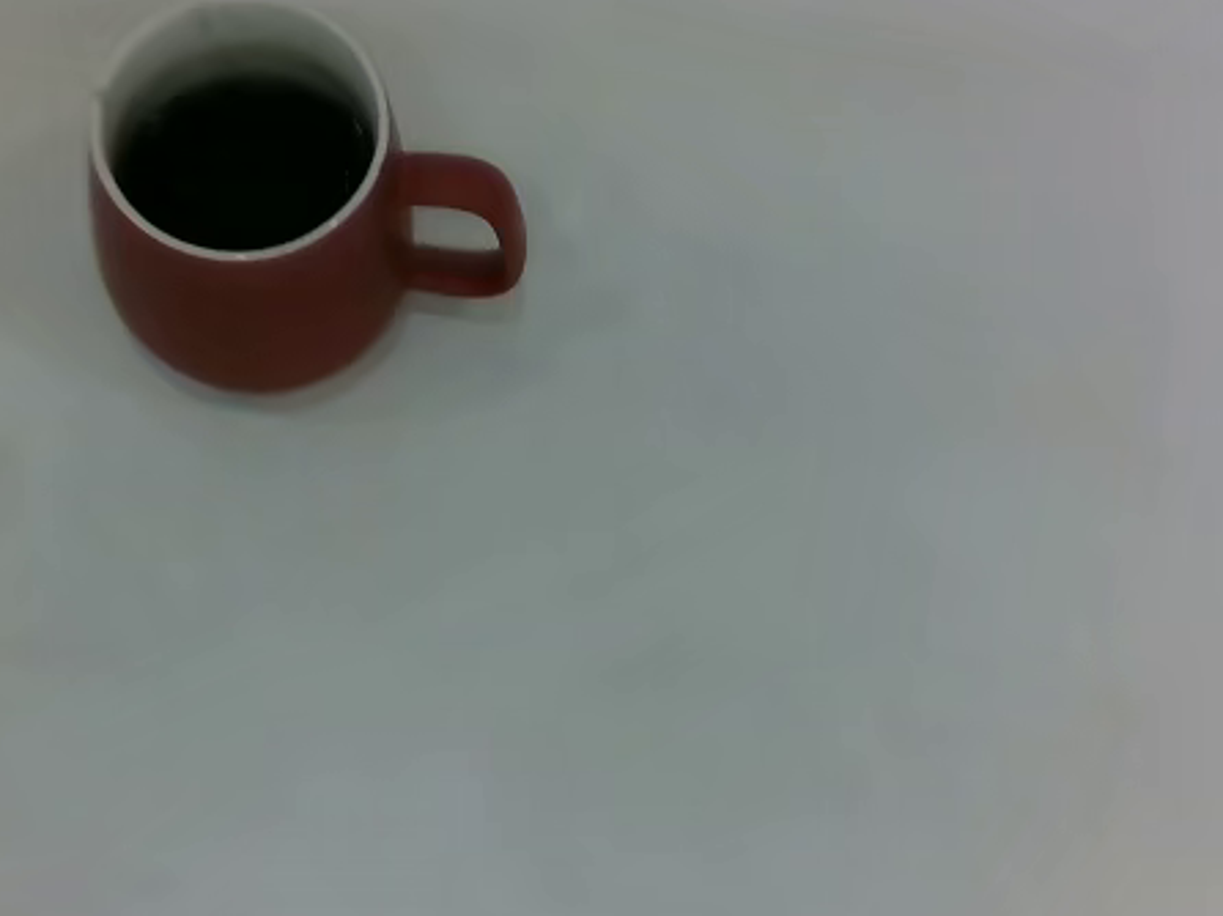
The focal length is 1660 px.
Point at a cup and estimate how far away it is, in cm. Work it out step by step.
Pixel: (248, 278)
Endpoints: (199, 7), (363, 351)
Size in the image = √((363 - 199)² + (351 - 7)²) = 381 px
Real size ≈ 10.9 cm
Distance = focal length · real size / size in the image = 1660 · 10.9 / 381 = 47.5 cm
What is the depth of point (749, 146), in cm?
56.5
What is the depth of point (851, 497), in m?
0.53
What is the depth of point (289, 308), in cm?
47.0
